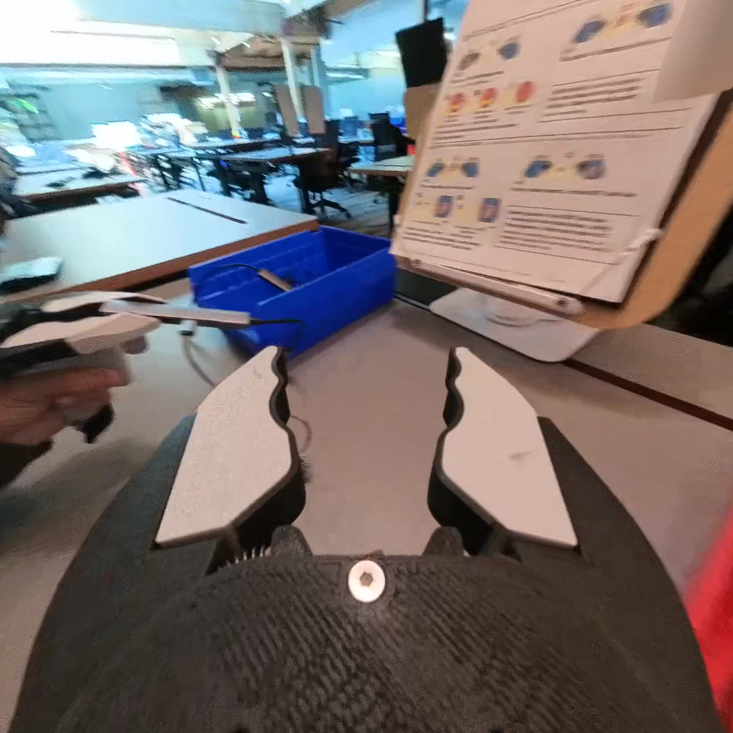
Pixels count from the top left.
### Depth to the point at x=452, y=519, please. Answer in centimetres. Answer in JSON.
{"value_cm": 7.2}

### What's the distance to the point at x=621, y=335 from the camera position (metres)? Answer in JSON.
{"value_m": 0.441}

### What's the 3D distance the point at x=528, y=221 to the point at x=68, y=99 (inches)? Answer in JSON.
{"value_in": 291.3}

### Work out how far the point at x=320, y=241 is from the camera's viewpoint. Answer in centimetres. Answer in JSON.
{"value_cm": 64.0}

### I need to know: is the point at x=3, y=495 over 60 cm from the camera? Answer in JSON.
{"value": false}

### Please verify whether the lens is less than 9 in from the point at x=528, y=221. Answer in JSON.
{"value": false}

